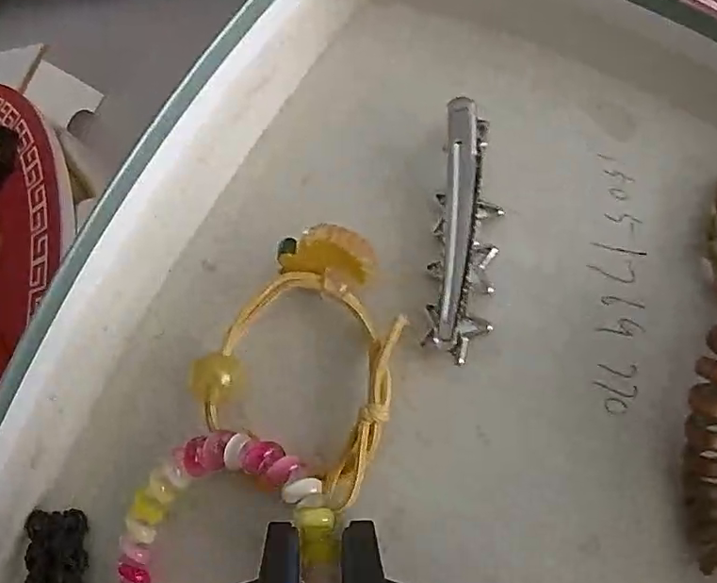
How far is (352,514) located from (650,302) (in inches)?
3.29

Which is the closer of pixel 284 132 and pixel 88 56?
pixel 284 132

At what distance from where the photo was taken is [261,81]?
0.157 meters

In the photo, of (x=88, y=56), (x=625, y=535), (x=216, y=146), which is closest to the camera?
(x=625, y=535)

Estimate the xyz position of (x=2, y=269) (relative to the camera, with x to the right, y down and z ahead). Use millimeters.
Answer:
(-336, -34, 480)

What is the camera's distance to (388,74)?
15.9cm

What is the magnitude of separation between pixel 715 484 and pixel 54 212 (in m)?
0.533

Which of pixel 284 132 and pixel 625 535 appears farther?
pixel 284 132

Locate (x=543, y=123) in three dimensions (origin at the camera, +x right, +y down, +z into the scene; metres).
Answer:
(0.047, -0.044, 0.140)

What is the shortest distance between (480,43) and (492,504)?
121 mm

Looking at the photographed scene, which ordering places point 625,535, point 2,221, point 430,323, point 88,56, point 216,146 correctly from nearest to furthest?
point 625,535, point 430,323, point 216,146, point 2,221, point 88,56

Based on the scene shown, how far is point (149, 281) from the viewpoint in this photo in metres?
0.157

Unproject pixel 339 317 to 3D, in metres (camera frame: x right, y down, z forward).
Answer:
(-0.005, 0.006, 0.139)

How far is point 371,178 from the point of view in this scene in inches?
5.90

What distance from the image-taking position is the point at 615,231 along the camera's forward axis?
127 millimetres

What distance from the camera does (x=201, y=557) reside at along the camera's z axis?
0.429ft

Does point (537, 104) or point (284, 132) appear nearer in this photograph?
point (537, 104)

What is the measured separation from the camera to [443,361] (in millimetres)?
129

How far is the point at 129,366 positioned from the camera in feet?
0.513

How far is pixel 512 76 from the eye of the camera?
146 millimetres

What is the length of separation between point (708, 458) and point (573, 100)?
9.2cm

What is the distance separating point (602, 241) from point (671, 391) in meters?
0.037

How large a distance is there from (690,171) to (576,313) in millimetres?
49
